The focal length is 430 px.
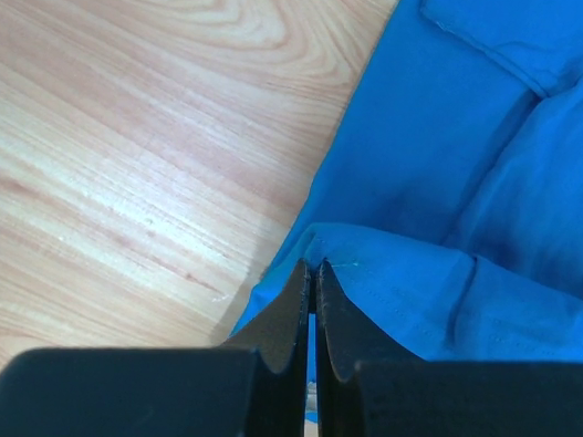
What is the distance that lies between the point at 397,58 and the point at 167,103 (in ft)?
0.352

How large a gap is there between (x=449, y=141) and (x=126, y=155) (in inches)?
6.02

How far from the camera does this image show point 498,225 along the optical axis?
20.4 cm

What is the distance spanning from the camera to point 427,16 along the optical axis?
182 mm

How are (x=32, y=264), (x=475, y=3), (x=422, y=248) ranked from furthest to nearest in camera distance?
(x=32, y=264) → (x=475, y=3) → (x=422, y=248)

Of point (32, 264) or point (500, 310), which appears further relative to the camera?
point (32, 264)

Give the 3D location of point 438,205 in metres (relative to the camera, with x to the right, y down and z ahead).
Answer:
(0.071, -0.006, 0.205)

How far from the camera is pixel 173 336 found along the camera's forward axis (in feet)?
0.780

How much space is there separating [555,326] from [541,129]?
0.286ft

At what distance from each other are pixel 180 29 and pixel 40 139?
85 mm

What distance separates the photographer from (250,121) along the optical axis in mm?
205

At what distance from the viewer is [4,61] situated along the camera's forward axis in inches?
7.81

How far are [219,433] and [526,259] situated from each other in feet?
0.716

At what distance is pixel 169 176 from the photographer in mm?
213

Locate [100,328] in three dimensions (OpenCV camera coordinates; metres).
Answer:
(-0.102, 0.059, 0.236)

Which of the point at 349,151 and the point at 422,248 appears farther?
the point at 349,151

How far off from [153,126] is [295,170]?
70mm

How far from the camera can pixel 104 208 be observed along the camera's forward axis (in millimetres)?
217

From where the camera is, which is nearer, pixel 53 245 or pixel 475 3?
pixel 475 3

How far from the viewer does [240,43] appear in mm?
195

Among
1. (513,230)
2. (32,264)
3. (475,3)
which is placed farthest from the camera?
(32,264)

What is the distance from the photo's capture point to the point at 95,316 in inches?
9.23

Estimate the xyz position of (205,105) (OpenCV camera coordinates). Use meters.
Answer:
(-0.040, -0.053, 0.203)
